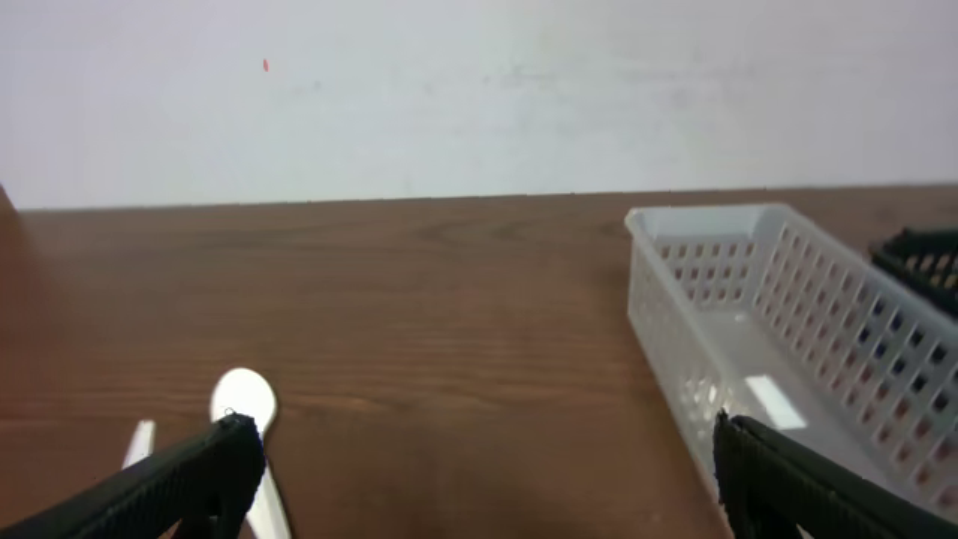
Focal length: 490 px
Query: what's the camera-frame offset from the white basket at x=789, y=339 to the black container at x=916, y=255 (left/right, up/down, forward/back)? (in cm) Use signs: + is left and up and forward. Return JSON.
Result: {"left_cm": -7.7, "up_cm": 6.1, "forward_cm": -2.0}
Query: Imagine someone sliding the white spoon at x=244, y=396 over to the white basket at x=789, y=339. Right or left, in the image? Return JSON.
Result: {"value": "right"}
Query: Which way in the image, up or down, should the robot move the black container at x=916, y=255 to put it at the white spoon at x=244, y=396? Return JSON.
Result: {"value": "down"}
